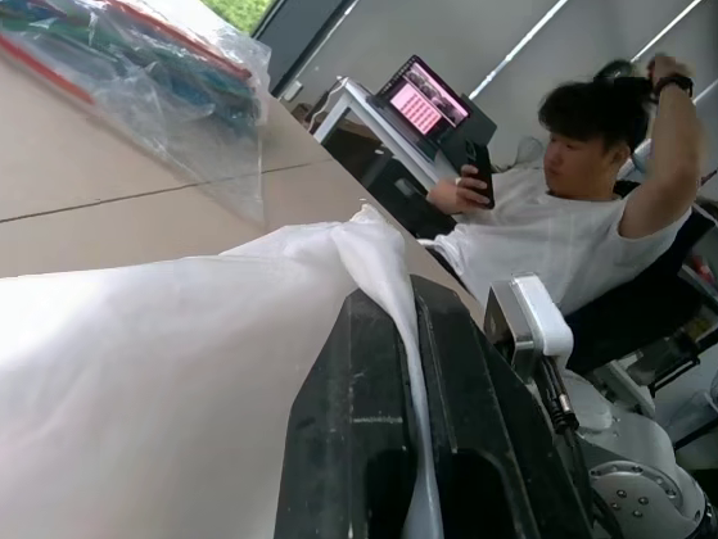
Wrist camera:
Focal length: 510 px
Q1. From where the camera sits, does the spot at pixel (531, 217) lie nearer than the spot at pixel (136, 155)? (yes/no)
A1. No.

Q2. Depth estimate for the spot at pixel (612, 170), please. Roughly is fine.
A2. 42 inches.

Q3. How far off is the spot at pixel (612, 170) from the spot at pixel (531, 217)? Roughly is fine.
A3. 7 inches.

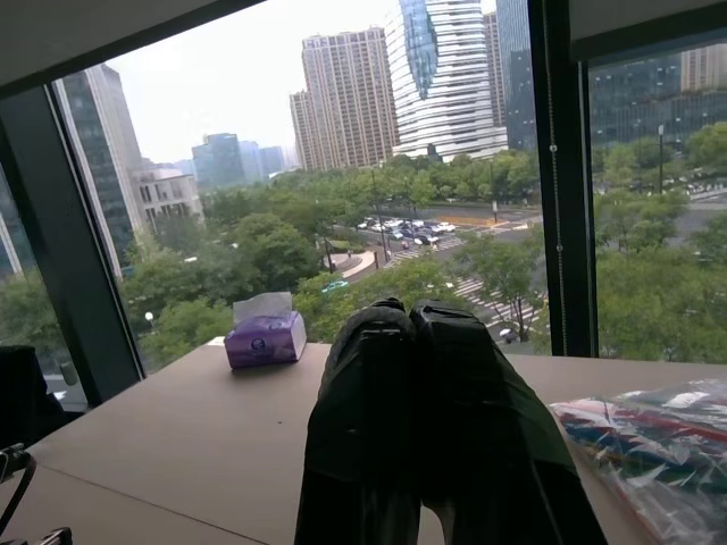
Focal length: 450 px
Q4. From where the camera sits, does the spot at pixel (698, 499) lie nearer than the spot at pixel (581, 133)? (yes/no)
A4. Yes.

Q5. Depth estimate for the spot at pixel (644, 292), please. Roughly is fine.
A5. 36 inches.

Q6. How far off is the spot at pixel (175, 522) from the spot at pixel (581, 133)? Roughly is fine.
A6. 33 inches.

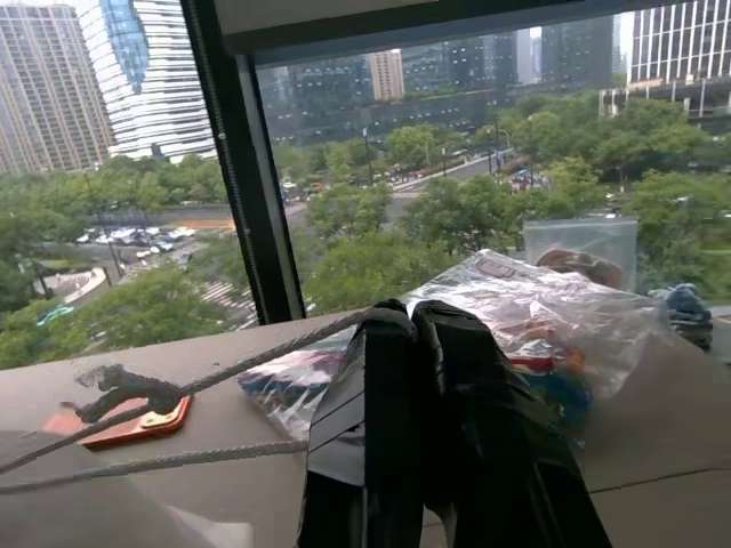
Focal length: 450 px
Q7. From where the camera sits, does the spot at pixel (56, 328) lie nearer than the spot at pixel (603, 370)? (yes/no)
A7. No.

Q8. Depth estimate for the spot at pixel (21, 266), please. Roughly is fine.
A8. 44 inches.

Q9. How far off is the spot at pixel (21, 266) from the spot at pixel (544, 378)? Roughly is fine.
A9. 48 inches.

